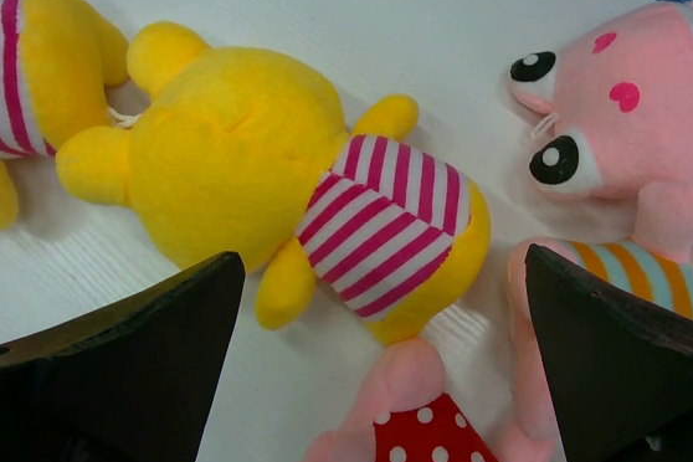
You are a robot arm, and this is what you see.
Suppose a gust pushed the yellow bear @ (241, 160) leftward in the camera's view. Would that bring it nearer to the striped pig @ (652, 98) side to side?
no

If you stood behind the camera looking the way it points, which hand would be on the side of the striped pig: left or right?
right

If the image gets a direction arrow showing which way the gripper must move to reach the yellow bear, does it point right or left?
left

